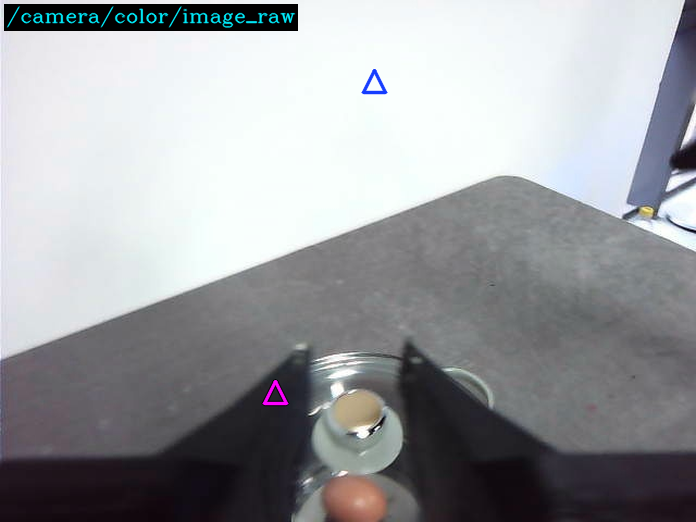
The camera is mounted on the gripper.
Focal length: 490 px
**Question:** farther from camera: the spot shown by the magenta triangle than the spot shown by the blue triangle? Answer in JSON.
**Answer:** {"answer": false}

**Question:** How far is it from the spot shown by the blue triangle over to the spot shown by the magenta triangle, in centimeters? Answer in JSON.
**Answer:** {"answer_cm": 78.4}

